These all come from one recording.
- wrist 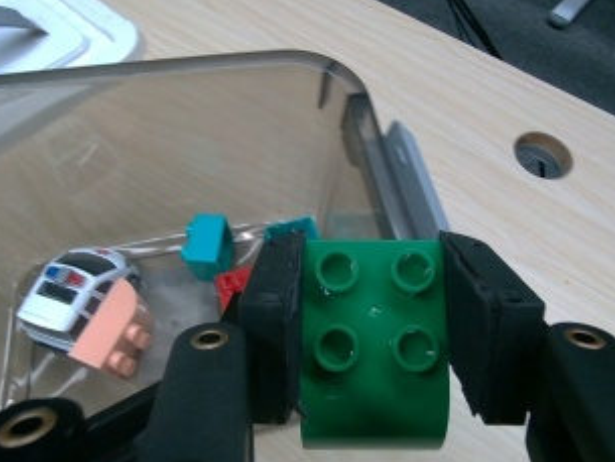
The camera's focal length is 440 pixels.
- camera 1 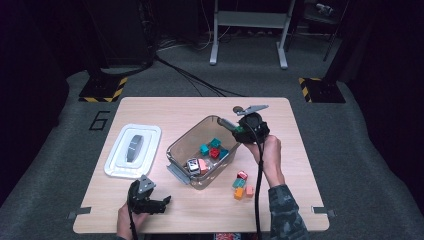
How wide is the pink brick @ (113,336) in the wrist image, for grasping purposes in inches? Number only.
1.3
